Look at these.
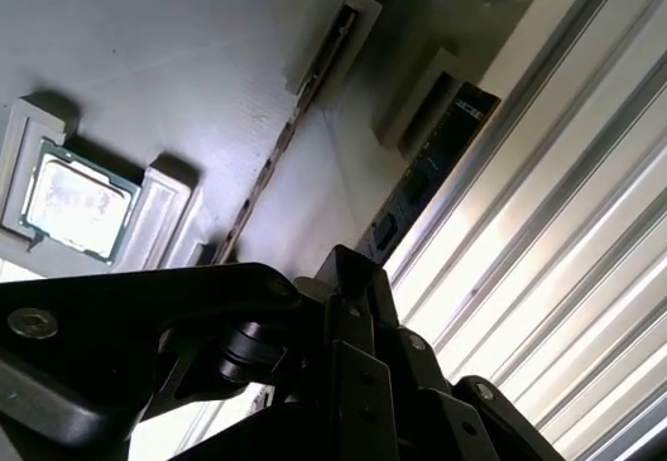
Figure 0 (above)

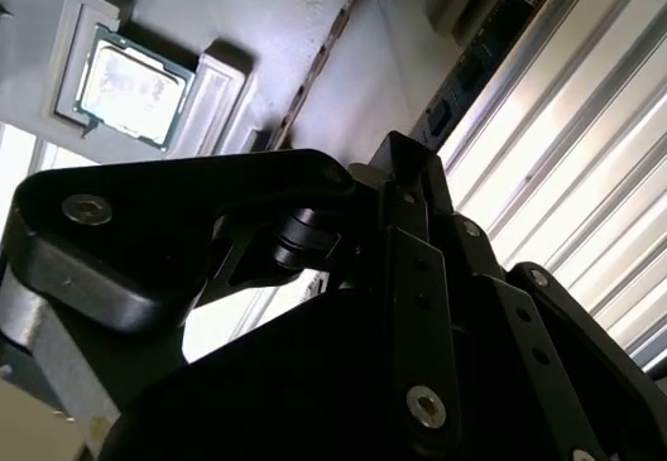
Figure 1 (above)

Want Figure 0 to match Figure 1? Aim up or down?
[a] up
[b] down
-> b
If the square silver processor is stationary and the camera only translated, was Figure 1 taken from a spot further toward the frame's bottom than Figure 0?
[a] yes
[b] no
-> a
